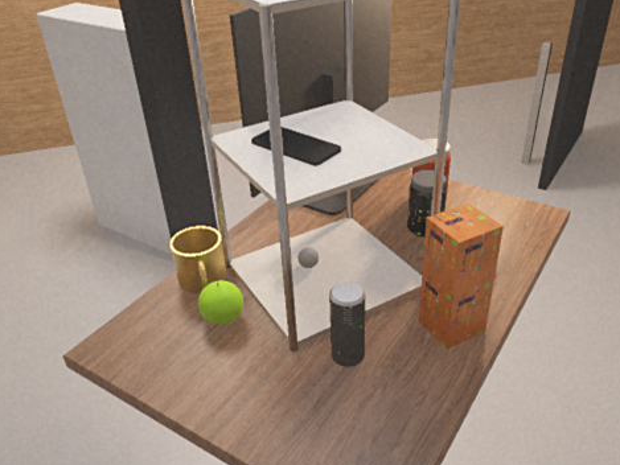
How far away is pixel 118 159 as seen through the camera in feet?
8.098

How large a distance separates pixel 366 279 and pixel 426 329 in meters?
0.152

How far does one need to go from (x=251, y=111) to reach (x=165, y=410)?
1.704ft

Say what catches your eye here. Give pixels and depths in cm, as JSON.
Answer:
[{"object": "phone", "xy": [300, 147], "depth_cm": 92.1}, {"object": "box", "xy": [459, 274], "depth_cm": 84.9}, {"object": "jar", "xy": [422, 201], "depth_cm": 113.6}, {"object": "mug", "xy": [198, 264], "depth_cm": 102.4}]

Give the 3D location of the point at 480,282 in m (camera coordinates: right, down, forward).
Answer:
(0.259, 0.075, 0.884)

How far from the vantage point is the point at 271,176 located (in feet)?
2.837

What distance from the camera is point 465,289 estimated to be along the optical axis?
87.6cm

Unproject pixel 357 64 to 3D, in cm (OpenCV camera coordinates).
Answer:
(10.7, -37.7, 130.7)

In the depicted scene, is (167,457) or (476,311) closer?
(476,311)

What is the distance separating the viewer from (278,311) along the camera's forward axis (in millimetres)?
1010

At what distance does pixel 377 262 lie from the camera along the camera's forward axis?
111.0cm

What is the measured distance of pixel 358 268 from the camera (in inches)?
43.16

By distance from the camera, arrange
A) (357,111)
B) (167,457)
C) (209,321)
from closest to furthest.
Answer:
(209,321) < (357,111) < (167,457)

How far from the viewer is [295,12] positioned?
106.5cm

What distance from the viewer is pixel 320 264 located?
111.2 cm

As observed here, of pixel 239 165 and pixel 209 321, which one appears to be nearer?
pixel 239 165

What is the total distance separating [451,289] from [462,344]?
0.125m

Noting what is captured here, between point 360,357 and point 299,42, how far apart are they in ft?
1.944
